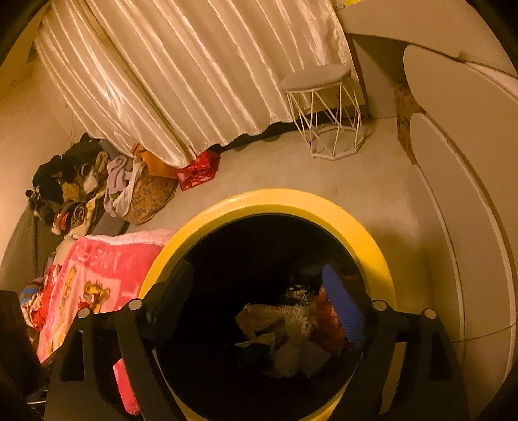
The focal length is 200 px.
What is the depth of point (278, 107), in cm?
109.3
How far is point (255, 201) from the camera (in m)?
0.224
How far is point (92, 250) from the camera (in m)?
0.407
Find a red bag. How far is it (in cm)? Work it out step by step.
Pixel: (202, 170)
Endpoints: (179, 184), (220, 157)
Apparent size = sqrt((220 - 179)**2 + (184 - 157)**2) = 49 px
Actual size ~ 37.9 cm
Distance from the camera = focal length * actual size / apparent size = 200 * 37.9 / 49 = 154.7 cm
